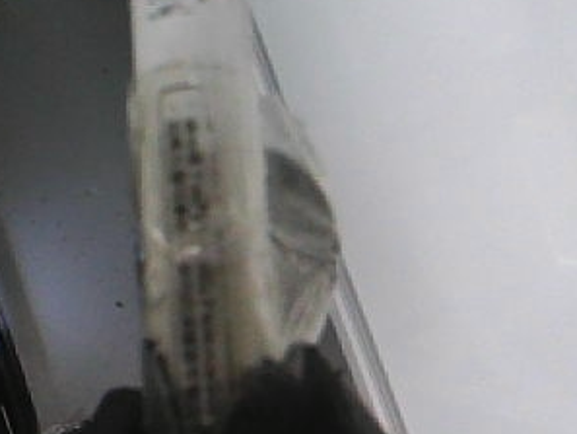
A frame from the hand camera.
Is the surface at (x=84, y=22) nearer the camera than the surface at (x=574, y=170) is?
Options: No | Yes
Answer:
No
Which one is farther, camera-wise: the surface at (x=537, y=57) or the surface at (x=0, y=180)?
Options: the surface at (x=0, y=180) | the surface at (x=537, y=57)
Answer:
the surface at (x=0, y=180)
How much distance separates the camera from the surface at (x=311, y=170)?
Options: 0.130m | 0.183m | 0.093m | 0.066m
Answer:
0.130m
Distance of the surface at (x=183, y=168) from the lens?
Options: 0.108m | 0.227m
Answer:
0.108m
